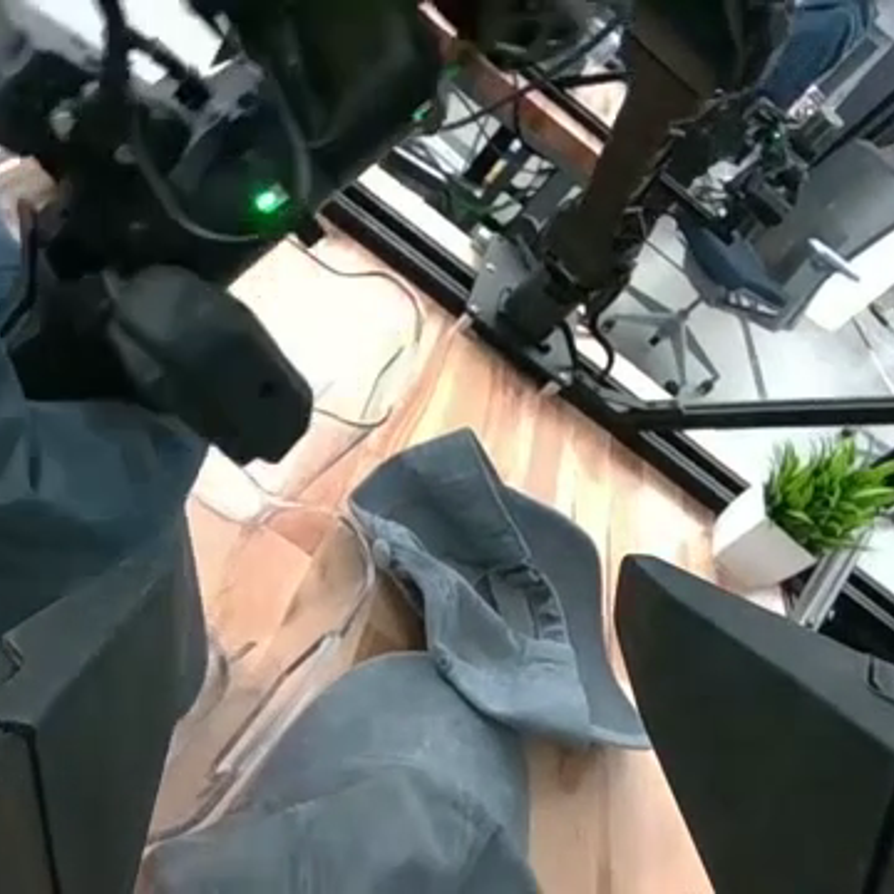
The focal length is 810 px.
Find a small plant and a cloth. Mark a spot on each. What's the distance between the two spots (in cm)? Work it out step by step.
Small plant: at (830, 492), depth ≈ 69.4 cm
Cloth: at (492, 559), depth ≈ 51.9 cm
Offset across the image ≈ 32.5 cm
Depth offset = 69.4 − 51.9 = 17.5 cm
Distance = √(offset across the image² + depth offset²) = √(32.5² + 17.5²) = 36.9 cm
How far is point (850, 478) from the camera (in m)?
0.700
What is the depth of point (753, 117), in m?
1.844
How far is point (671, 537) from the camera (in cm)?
75.2
